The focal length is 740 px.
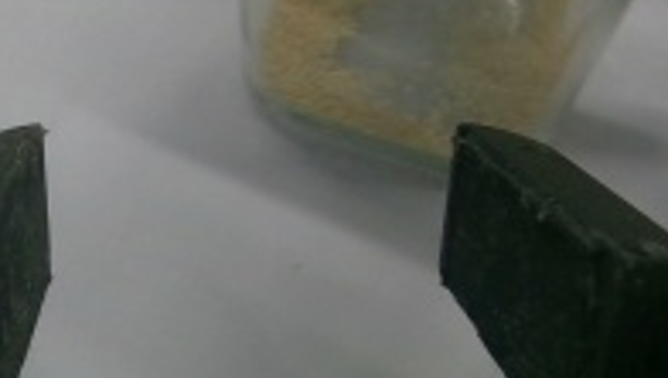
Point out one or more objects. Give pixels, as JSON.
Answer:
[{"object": "jar", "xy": [420, 32]}]

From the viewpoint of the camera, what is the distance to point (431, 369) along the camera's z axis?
15.2 centimetres

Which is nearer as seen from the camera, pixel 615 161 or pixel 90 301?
pixel 90 301

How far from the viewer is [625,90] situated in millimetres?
189

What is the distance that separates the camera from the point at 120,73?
0.18 m

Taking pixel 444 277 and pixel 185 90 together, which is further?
pixel 185 90

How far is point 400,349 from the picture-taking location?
0.15 meters

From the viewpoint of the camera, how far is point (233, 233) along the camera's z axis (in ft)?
0.54

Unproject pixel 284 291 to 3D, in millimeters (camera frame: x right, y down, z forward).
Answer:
(-11, 21, 158)

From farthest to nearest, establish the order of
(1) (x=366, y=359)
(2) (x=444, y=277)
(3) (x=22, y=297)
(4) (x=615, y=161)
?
(4) (x=615, y=161) → (1) (x=366, y=359) → (2) (x=444, y=277) → (3) (x=22, y=297)

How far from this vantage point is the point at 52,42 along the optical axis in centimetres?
18.9

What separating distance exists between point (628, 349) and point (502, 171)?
24 mm

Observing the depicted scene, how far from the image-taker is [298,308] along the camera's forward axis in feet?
0.51

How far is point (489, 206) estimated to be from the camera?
95 millimetres

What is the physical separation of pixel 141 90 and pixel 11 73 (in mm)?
36

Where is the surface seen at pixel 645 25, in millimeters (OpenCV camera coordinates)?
(76, -41, 200)

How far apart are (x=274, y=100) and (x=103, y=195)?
0.151 feet

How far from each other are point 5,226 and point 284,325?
0.288 feet
